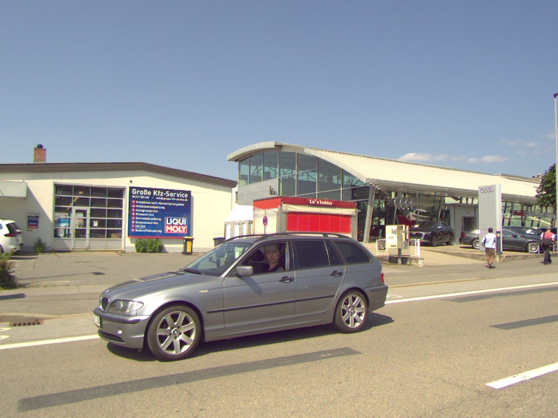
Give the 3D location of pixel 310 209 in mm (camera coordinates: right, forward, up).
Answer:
(1339, 17712, -31)

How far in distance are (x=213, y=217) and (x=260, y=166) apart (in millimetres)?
16003

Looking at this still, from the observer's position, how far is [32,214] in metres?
20.6

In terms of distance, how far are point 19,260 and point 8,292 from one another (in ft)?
26.1

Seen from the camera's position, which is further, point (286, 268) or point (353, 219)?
point (353, 219)

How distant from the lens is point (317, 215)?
1796cm

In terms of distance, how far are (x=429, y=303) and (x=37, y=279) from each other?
10378mm

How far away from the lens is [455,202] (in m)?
32.6

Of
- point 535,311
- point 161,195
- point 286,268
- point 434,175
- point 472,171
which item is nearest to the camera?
point 286,268

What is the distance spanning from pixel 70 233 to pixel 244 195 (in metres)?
23.8

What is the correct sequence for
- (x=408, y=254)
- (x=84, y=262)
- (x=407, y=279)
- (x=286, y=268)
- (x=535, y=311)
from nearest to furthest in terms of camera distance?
1. (x=286, y=268)
2. (x=535, y=311)
3. (x=407, y=279)
4. (x=84, y=262)
5. (x=408, y=254)

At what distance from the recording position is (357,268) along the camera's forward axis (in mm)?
6197

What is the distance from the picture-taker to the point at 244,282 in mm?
4957

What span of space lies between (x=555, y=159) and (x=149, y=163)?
2753cm

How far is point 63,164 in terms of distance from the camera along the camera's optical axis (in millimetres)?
21497

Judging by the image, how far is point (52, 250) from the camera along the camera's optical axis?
2090cm

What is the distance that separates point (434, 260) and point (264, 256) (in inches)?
608

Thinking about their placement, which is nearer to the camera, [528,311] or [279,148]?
[528,311]

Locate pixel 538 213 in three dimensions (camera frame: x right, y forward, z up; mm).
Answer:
(23610, 38763, -405)

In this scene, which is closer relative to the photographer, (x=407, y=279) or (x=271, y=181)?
(x=407, y=279)

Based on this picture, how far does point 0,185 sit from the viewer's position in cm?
1867

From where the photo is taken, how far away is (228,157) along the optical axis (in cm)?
4656

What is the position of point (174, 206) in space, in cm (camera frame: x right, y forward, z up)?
(-678, 2486, 15)
